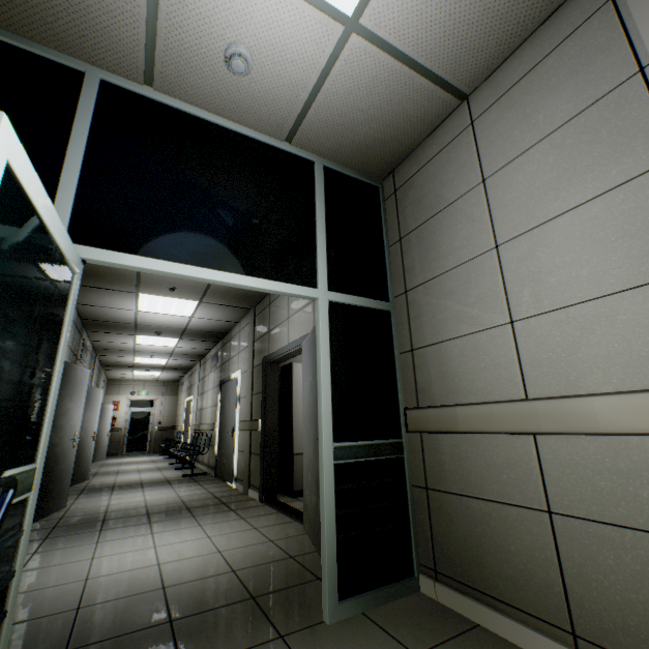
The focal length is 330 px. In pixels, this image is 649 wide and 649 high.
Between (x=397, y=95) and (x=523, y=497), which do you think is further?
(x=397, y=95)

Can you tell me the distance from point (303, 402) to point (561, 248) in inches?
113

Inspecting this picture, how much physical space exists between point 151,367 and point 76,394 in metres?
8.07

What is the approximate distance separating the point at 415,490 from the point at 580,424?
125cm

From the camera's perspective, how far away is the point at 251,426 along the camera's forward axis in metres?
5.69

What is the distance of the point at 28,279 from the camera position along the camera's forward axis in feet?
4.08

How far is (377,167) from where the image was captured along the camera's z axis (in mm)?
2978

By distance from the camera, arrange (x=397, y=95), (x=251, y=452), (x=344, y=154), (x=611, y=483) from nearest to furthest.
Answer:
(x=611, y=483), (x=397, y=95), (x=344, y=154), (x=251, y=452)

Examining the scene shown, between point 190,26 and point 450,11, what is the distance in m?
1.48

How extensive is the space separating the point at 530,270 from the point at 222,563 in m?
3.19

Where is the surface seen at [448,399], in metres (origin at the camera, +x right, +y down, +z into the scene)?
(0.83, 0.50, 2.23)

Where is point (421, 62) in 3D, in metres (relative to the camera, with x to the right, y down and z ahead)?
(0.62, -1.68, 2.11)

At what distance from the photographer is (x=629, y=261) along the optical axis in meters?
1.46

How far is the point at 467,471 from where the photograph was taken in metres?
2.04

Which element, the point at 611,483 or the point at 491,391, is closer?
the point at 611,483

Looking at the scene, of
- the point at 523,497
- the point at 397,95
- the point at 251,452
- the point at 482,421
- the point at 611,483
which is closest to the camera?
the point at 611,483

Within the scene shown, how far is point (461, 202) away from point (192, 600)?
3254 millimetres

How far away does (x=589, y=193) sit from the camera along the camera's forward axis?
1.63 m

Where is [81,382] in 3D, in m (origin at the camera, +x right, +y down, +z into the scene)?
(-3.78, 0.90, 5.16)

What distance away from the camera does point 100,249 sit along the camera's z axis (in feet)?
6.00

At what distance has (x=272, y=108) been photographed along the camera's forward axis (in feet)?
7.84

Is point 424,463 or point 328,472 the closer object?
point 328,472

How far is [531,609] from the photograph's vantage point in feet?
5.41
